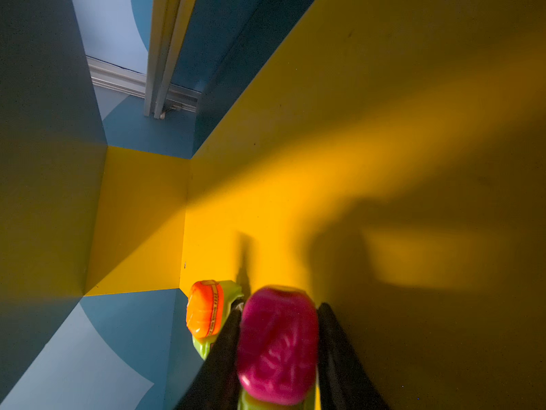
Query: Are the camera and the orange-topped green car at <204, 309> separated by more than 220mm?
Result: No
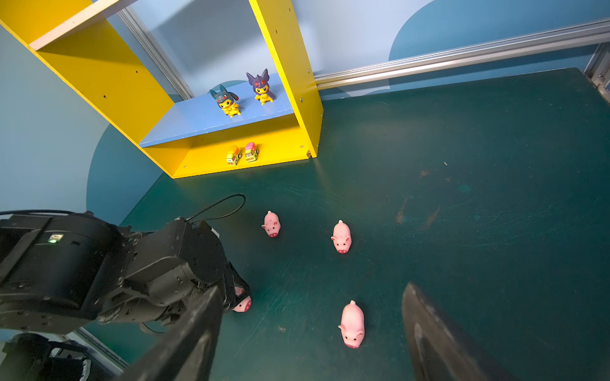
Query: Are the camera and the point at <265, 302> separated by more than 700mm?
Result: No
